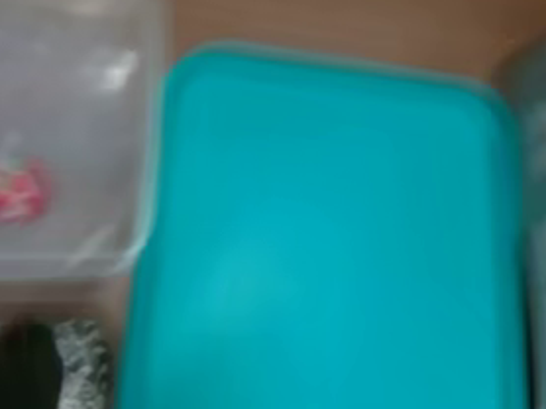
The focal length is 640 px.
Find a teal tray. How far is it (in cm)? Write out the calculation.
Position in the image: (323, 362)
Edges: (140, 264), (521, 264)
Size in the image = 521 − 140 = 381 px
Actual size ≈ 30.5 cm
Distance from the camera = focal length × actual size ÷ size in the image = 640 × 30.5 ÷ 381 = 51.2 cm
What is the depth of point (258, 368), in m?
0.46
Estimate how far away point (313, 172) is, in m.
0.52
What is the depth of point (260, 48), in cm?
52.1
